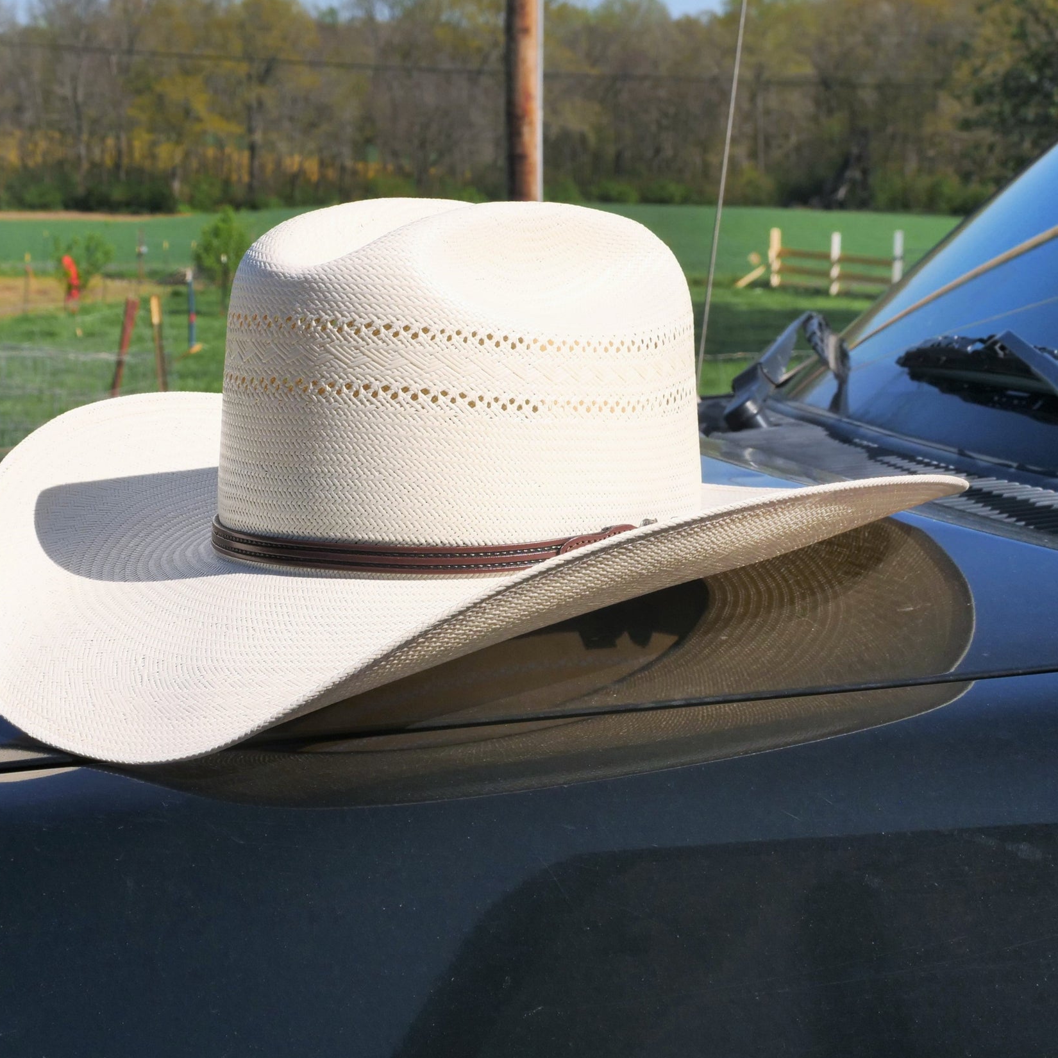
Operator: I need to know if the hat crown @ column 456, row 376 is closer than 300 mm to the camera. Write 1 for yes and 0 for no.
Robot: 0
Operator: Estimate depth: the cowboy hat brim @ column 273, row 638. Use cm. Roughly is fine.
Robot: It's about 69 cm away.
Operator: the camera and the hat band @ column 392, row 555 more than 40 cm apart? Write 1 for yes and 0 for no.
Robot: 1
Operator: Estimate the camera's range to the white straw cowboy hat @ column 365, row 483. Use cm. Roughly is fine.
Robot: Close to 72 cm.
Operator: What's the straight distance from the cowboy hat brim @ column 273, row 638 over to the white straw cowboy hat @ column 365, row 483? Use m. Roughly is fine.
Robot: 0.07 m
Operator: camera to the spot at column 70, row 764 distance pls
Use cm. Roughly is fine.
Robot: Around 62 cm.
